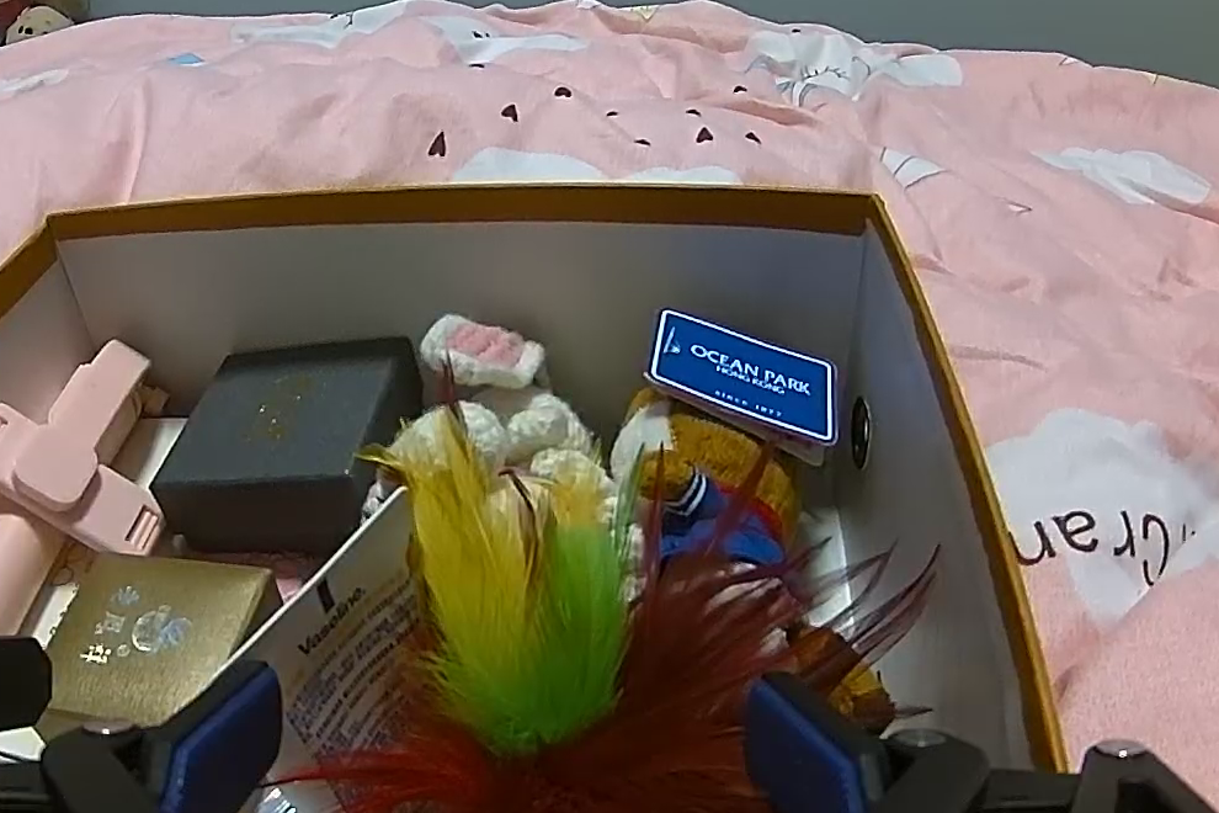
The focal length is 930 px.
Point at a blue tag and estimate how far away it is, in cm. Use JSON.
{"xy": [744, 381], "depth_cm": 28.1}
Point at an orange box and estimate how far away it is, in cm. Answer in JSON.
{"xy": [965, 430], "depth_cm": 18.2}
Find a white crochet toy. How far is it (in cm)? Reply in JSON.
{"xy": [522, 430], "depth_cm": 27.4}
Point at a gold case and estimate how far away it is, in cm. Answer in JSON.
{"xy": [159, 633], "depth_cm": 22.7}
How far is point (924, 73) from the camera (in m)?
0.772
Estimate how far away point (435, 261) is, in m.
0.317
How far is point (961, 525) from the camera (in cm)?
18.4
